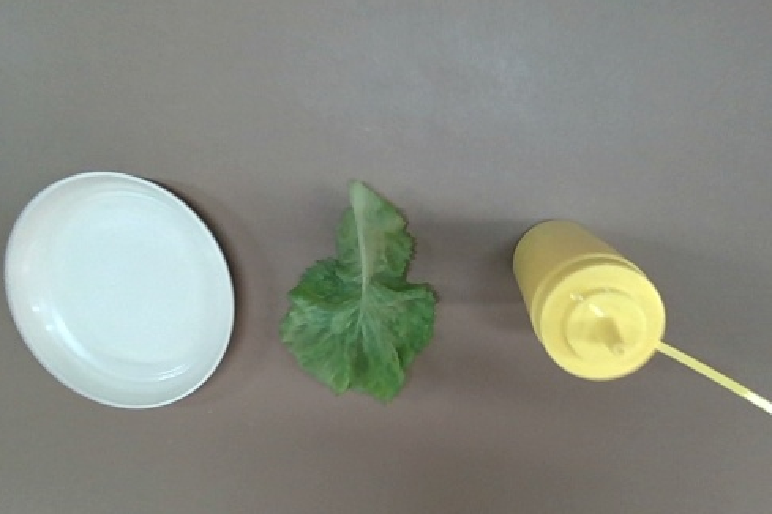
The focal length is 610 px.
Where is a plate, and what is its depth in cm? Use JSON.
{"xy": [120, 295], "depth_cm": 51.5}
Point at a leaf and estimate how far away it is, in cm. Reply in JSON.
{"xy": [356, 327], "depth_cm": 47.8}
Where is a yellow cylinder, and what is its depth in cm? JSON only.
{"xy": [597, 312], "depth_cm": 29.9}
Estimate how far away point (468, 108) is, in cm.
44.0
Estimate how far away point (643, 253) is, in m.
0.449
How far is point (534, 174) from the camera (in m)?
0.446
